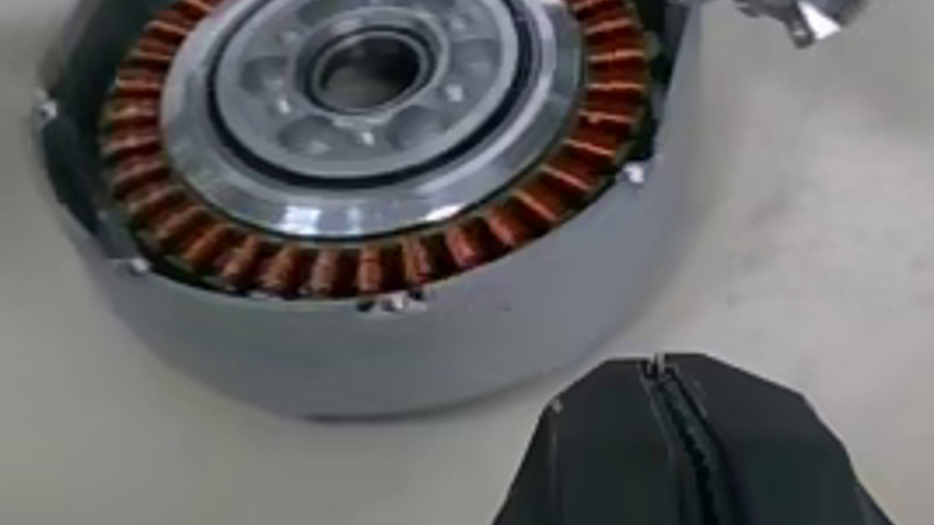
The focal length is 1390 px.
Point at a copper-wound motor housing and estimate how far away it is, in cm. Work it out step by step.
Location: (337, 271)
Edges: (40, 129), (673, 129)
Span in the image = 673 − 40 = 633 px
Physical span ≈ 8.7 cm
Depth = focal length × physical span / span in the image = 1390 × 8.7 / 633 = 19.1 cm
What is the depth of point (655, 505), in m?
0.07
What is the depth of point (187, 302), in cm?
17.0
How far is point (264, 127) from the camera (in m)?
0.19
